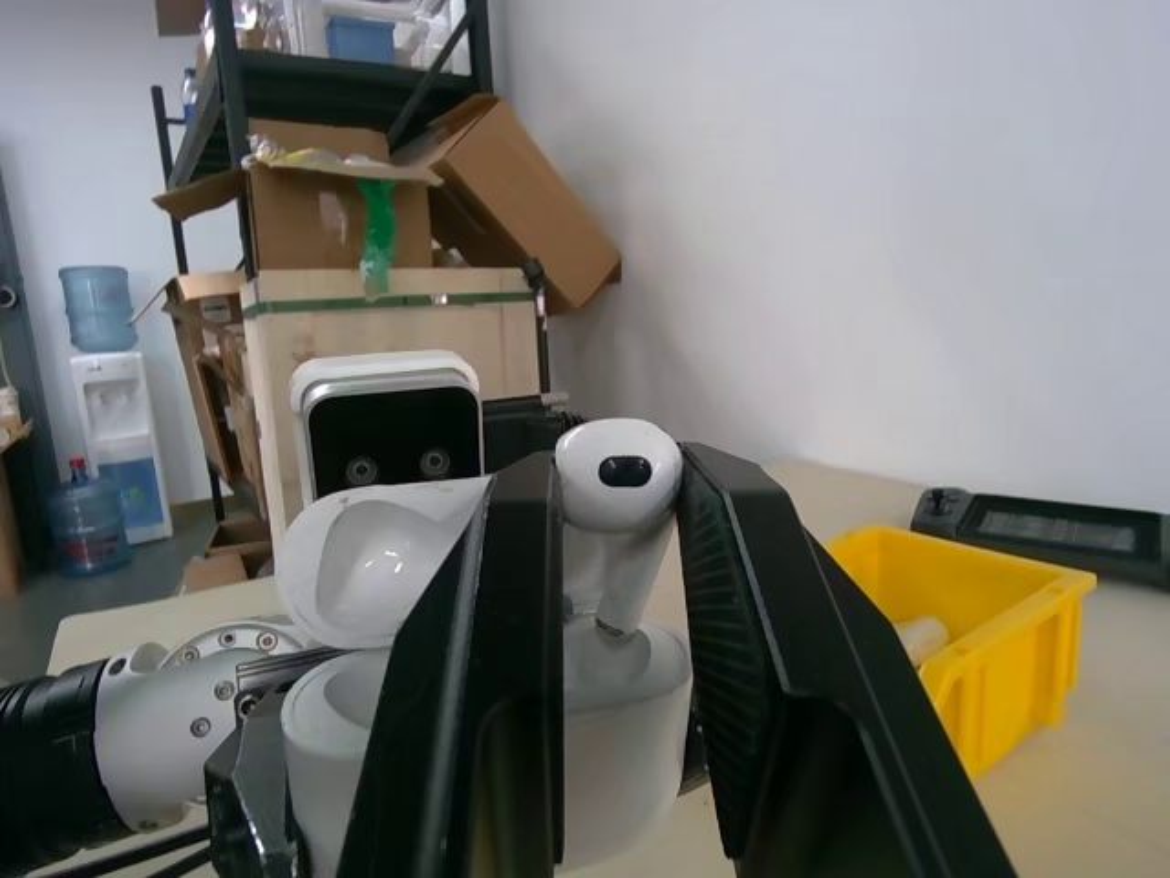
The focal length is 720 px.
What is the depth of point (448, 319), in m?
1.078
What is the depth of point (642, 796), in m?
0.099
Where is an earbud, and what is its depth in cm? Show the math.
Position in the image: (618, 467)
Opposite edges: (611, 420), (644, 606)
Apparent size = √((644 − 611)² + (606 − 420)²) = 189 px
Real size ≈ 2.7 cm
Depth = focal length × real size ÷ apparent size = 720 × 2.7 ÷ 189 = 10.3 cm
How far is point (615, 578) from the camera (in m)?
0.101
